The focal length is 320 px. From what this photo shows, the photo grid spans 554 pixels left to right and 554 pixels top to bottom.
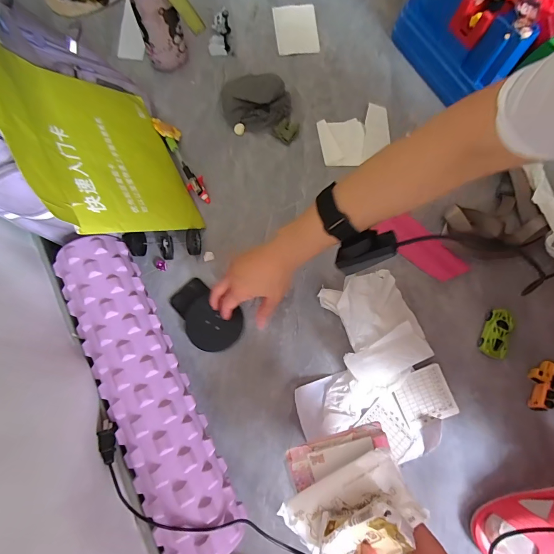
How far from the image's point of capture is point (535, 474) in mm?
460

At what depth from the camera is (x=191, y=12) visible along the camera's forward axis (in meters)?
0.541

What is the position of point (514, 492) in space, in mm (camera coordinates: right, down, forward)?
(333, 305, 442)

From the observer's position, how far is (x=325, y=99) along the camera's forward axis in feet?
2.104

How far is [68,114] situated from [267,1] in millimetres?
503

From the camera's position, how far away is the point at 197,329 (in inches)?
18.88

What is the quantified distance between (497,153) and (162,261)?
457 mm

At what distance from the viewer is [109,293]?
1.375 ft

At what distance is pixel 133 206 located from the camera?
0.456 meters

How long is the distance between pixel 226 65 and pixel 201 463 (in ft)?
2.314

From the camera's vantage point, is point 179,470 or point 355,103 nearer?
point 179,470

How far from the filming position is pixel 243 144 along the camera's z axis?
611mm

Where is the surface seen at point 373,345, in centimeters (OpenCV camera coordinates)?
(14.3, 10.5, 47.8)

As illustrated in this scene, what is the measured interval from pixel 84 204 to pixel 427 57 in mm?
639

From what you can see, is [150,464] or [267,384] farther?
[267,384]

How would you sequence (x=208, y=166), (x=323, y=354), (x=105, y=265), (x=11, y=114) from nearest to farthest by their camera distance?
(x=11, y=114) → (x=105, y=265) → (x=323, y=354) → (x=208, y=166)

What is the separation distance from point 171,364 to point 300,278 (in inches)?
9.54

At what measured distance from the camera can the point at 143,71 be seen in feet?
2.052

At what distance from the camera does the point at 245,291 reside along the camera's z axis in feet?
1.352

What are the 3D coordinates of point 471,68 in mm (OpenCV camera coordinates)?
(336, -361, 592)

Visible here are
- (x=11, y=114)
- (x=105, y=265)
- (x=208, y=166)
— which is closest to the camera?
(x=11, y=114)

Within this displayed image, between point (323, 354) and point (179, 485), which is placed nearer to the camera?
point (179, 485)

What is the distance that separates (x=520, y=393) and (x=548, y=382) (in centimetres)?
4.1
